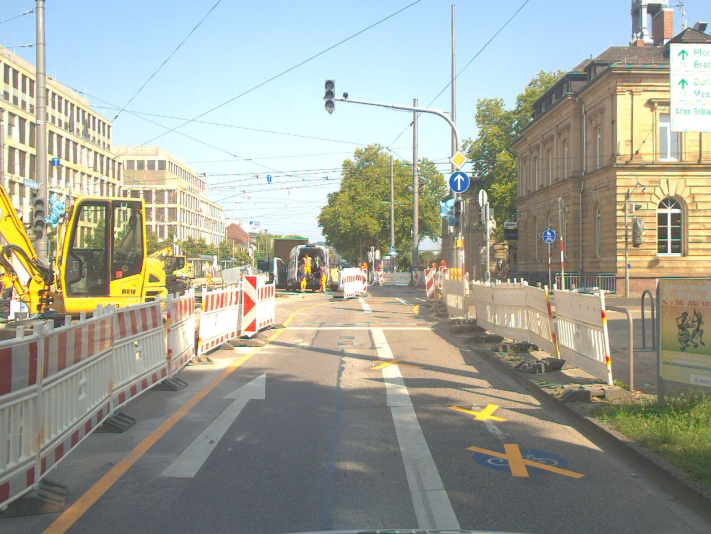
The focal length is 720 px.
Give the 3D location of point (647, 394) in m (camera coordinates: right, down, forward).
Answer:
(2.85, 1.19, 6.95)

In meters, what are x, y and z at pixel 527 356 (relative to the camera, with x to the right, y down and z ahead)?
(2.64, 1.31, 10.95)

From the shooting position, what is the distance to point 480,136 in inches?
3114

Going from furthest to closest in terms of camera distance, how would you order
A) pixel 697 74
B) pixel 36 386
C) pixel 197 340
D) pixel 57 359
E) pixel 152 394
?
pixel 197 340 > pixel 152 394 > pixel 697 74 > pixel 57 359 > pixel 36 386

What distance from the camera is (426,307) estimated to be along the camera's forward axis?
946 inches

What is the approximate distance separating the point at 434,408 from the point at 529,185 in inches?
1727

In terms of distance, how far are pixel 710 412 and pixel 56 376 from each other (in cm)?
533

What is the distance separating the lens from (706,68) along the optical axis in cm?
562

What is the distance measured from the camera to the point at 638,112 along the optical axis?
33676 millimetres

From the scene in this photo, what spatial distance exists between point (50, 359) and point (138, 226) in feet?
29.0

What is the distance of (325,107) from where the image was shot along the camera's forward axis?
67.1 ft

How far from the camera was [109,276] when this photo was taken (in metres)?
12.3

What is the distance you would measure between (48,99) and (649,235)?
86.2 ft

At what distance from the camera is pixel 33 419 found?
4.39m

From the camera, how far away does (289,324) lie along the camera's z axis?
18014 mm

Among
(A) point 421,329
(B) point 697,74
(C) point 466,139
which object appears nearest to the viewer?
(B) point 697,74

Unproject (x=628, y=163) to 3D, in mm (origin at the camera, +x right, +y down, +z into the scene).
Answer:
(12917, -4641, 33548)

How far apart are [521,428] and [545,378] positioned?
237cm

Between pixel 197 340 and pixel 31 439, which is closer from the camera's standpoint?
pixel 31 439

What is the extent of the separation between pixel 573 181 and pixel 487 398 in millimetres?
33472

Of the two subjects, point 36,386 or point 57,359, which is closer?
point 36,386

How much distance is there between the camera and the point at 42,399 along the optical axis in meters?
4.50

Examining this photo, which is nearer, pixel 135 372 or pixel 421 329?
pixel 135 372
